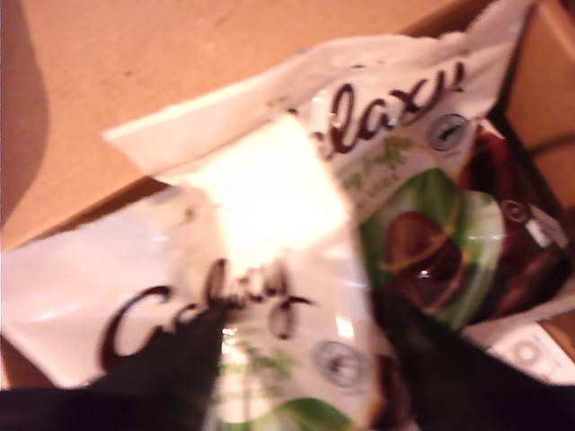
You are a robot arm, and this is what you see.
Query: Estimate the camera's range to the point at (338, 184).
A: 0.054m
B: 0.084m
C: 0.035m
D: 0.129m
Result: D
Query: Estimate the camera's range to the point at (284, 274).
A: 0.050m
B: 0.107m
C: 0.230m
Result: B
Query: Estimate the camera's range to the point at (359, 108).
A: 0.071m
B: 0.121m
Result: B
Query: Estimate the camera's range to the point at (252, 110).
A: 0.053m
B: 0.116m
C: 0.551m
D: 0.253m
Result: B
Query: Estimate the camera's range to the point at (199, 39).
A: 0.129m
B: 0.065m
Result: A
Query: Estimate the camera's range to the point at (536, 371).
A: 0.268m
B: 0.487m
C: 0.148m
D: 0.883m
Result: C
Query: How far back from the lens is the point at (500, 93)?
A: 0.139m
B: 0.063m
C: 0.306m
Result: A
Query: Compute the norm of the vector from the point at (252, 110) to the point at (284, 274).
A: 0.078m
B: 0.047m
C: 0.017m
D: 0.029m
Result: B
